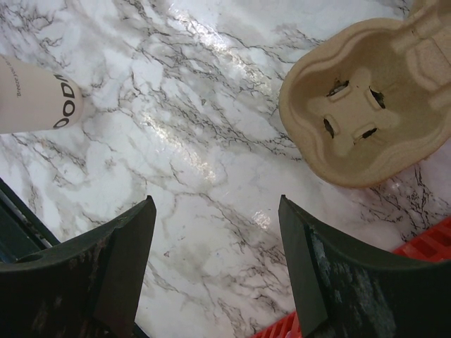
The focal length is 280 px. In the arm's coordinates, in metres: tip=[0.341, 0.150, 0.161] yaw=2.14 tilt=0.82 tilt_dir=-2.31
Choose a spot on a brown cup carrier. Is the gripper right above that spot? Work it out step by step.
Brown cup carrier: at (365, 101)
Going straight down, the gripper lands at: (258, 177)
Offset right in the image ≈ 0.094 m
Offset up in the image ≈ 0.068 m
Image right, in the arm's axes = (cos(yaw), sin(yaw)) = (cos(2.14), sin(2.14)) = (-0.539, 0.842)
Image up, in the arm's axes = (-sin(yaw), cos(yaw)) = (-0.842, -0.539)
Move = offset right × image right + offset up × image up = 0.094 × (-0.539, 0.842) + 0.068 × (-0.842, -0.539) = (-0.108, 0.042) m
Target = tip + move = (0.341, 0.150) + (-0.108, 0.042) = (0.233, 0.192) m
Length of the move = √((-0.108)² + 0.042²) = 0.116 m
Lined up (within 0.02 m)? 0.116 ≥ 0.02, so no
